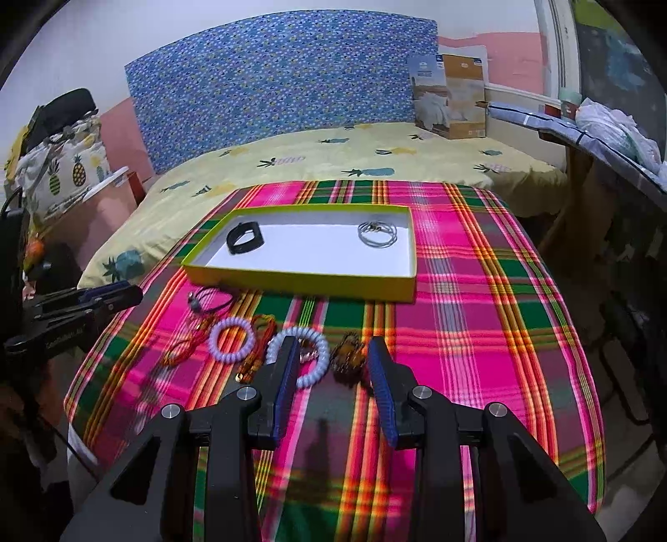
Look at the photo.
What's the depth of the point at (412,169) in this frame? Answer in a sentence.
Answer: The distance between the camera and the point at (412,169) comes out to 29.8 inches.
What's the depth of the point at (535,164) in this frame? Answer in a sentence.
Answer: The distance between the camera and the point at (535,164) comes out to 31.0 inches.
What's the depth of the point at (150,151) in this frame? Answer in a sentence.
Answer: The distance between the camera and the point at (150,151) comes out to 45.0 inches.
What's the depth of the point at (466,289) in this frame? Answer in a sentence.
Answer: The distance between the camera and the point at (466,289) comes out to 9.9 inches.
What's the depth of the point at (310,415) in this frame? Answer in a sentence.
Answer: The distance between the camera and the point at (310,415) comes out to 6.8 inches.
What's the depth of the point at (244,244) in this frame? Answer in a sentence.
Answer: The distance between the camera and the point at (244,244) comes out to 13.1 inches.
